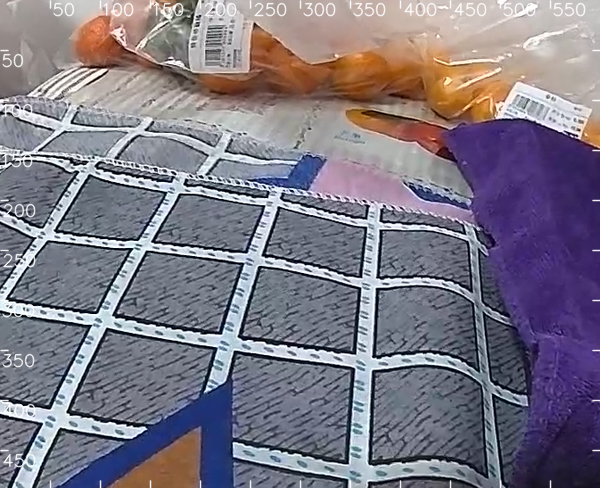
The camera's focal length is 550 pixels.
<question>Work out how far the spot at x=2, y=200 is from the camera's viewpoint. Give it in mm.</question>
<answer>Roughly 206 mm.</answer>
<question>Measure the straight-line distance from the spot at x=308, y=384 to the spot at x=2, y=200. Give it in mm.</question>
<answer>Roughly 152 mm.</answer>
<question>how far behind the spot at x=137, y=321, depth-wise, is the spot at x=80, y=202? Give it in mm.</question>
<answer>Roughly 47 mm.</answer>
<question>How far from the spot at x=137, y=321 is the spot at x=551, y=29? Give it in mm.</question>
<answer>Roughly 318 mm.</answer>
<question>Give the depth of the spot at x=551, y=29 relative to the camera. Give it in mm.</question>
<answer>Roughly 330 mm.</answer>
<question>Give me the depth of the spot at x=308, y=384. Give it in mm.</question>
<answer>Roughly 153 mm.</answer>
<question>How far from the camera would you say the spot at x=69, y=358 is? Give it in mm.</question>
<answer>Roughly 152 mm.</answer>
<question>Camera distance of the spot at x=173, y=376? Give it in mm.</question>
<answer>Roughly 151 mm.</answer>
